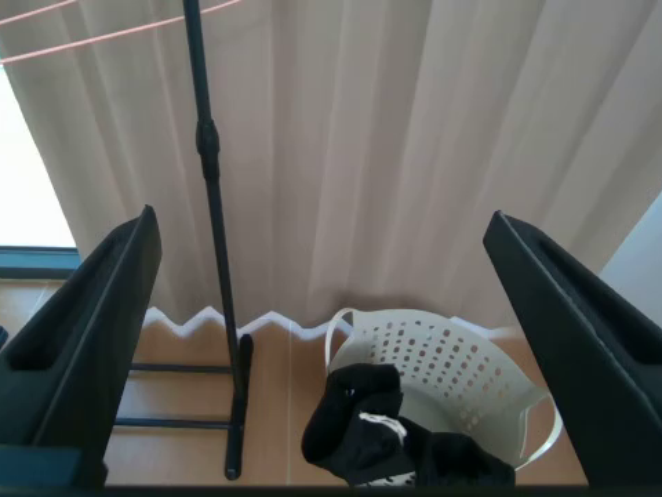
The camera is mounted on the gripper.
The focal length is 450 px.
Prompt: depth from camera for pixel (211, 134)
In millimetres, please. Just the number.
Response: 628

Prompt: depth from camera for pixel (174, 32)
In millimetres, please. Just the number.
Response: 770

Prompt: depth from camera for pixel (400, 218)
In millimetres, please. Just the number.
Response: 1074

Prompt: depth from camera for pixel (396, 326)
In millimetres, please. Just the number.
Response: 1121

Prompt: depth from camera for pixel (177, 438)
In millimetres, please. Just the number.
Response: 1132

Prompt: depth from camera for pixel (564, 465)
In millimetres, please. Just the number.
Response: 1197

